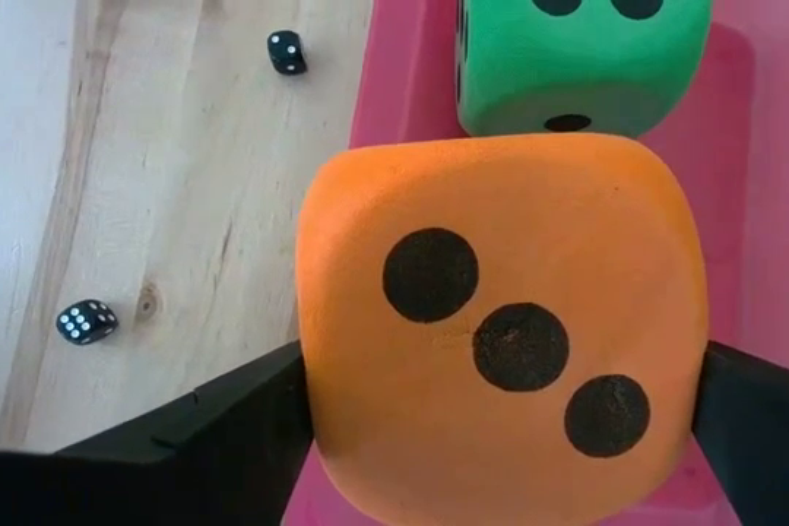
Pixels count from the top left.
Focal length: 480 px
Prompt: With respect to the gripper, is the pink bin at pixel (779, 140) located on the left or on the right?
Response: right

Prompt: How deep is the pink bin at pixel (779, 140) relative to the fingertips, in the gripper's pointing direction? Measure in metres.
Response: 0.125

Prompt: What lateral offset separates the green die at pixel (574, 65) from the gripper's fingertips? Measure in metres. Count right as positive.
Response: +0.025

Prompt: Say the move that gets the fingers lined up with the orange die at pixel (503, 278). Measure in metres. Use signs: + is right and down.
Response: -0.002, -0.025

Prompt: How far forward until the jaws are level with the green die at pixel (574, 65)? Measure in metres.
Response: 0.061

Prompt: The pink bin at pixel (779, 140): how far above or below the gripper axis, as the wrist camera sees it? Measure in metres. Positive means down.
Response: -0.037

